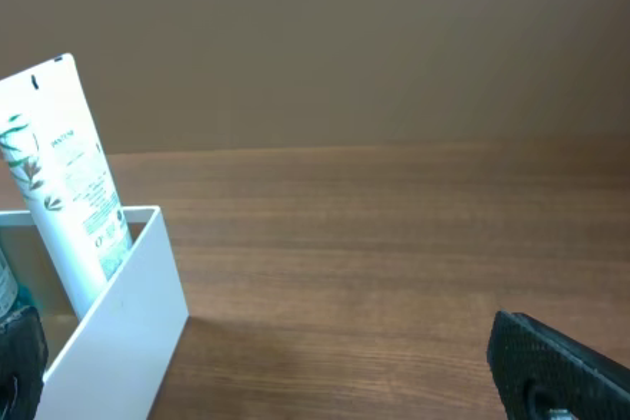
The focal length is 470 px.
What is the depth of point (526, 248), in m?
0.392
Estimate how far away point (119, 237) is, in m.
0.298
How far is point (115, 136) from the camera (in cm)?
68.1
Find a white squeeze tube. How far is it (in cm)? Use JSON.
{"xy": [33, 103], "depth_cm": 24.9}
